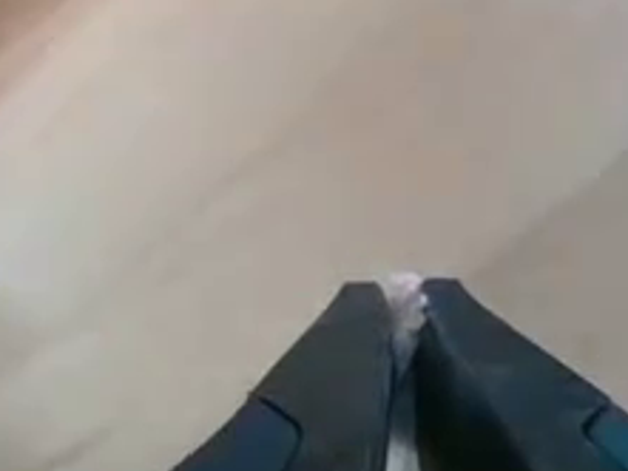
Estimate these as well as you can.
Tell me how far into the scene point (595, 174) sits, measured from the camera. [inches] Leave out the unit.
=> 7.4
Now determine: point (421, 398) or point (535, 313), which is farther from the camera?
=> point (535, 313)
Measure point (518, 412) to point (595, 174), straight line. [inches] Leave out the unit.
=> 4.9
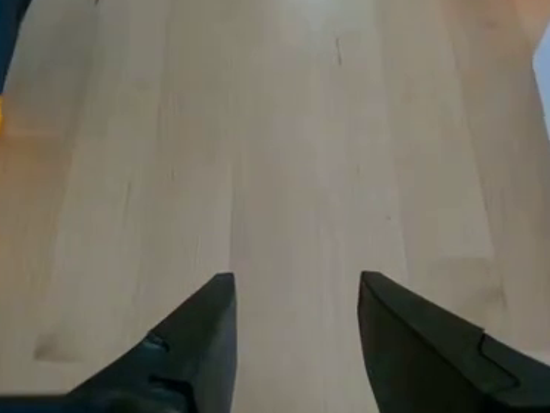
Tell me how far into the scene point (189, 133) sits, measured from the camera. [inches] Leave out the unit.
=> 11.2
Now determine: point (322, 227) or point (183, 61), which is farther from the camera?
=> point (183, 61)
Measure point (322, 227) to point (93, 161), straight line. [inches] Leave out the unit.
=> 5.4
